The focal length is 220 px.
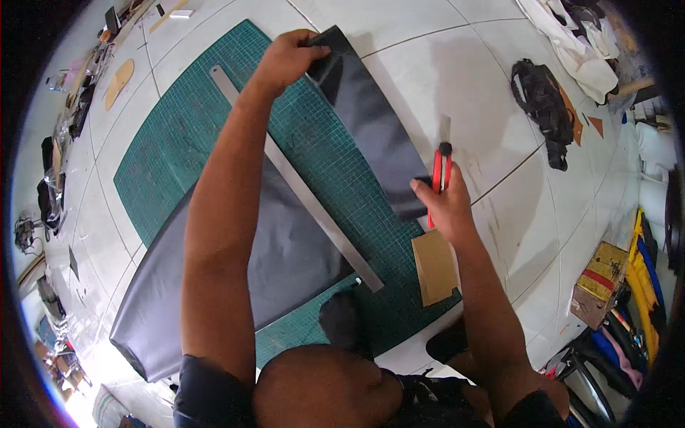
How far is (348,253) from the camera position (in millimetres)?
433

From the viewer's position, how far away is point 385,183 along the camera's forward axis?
361 mm

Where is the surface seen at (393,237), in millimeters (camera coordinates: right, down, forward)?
(95, 37, 442)

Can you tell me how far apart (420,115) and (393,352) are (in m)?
0.728

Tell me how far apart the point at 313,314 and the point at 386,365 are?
16.66 inches

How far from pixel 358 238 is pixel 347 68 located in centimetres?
31.3

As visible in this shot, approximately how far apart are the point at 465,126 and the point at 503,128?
12.2 centimetres

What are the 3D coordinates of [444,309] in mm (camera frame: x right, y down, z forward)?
(251, 232, 496)

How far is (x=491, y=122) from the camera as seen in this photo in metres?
0.397

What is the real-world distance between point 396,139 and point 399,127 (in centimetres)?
2.0

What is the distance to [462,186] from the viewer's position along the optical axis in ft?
0.955

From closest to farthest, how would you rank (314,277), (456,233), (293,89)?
(456,233) < (293,89) < (314,277)

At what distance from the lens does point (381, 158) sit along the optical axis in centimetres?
33.4

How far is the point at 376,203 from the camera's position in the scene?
1.393 ft

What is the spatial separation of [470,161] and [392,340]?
47.8 cm

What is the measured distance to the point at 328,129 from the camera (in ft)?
1.281

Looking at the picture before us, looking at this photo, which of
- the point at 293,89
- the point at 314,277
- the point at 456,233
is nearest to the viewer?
the point at 456,233

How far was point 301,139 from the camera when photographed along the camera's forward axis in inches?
15.37

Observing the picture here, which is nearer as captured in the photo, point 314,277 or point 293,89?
point 293,89

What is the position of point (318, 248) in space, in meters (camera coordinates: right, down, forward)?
(-0.057, 0.056, 0.430)

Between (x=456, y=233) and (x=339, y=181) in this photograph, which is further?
(x=339, y=181)

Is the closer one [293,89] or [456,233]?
[456,233]

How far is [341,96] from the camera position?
299 millimetres
